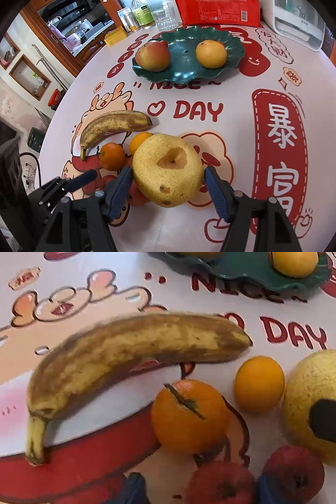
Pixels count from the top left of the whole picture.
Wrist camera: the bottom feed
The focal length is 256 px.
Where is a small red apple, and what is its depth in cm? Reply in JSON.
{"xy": [221, 495], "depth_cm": 10.8}
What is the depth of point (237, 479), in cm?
11.2
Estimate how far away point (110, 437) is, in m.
0.139
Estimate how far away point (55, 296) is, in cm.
18.4
